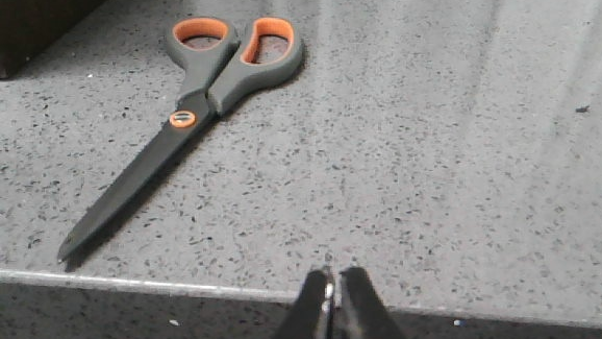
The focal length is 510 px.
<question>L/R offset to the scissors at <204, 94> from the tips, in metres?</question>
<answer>0.062 m to the left</answer>
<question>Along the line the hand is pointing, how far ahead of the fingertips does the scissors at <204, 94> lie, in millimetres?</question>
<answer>Approx. 142 mm</answer>
